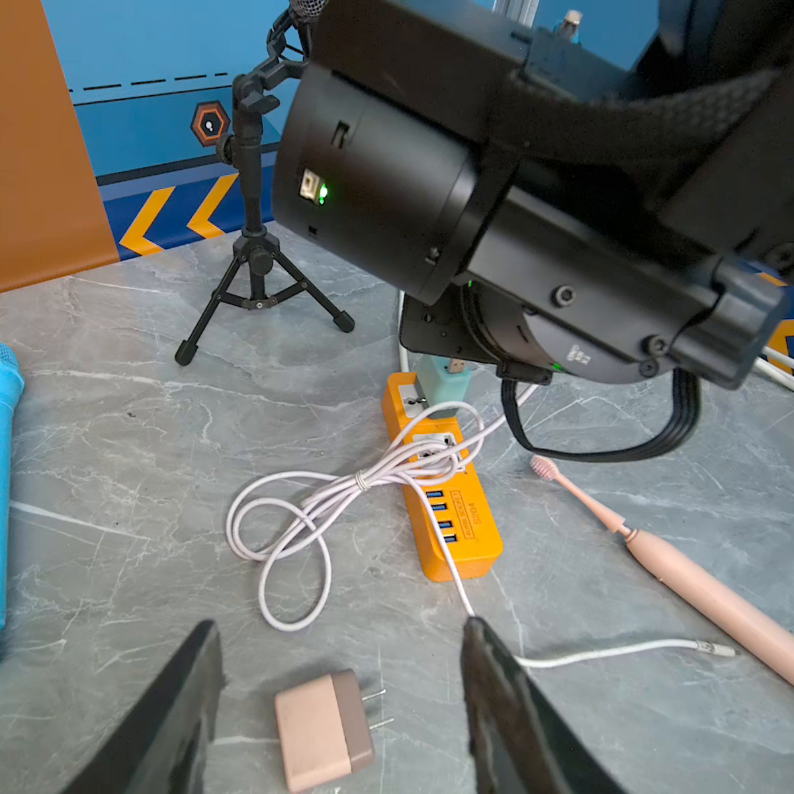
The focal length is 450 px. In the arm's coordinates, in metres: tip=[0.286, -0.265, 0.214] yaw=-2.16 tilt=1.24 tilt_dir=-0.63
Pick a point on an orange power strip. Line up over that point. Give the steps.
Orange power strip: pixel (460, 514)
Spot straight below the gripper: (306, 758)
Gap right in the image ≈ 0.100 m
Gap up in the image ≈ 0.126 m
Image right, in the arm's axes = (cos(yaw), sin(yaw)) = (cos(-2.16), sin(-2.16)) = (-0.556, -0.831)
Image up, in the arm's axes = (-sin(yaw), cos(yaw)) = (0.831, -0.556)
Move = gap right · image right + gap up · image up = 0.100 · (-0.556, -0.831) + 0.126 · (0.831, -0.556) = (0.049, -0.153) m
New position = tip + move = (0.286, -0.265) + (0.049, -0.153) = (0.335, -0.418) m
Distance to move = √(0.049² + (-0.153)²) = 0.161 m
Lined up before moving (within 0.02 m)? 0.161 ≥ 0.02, so no
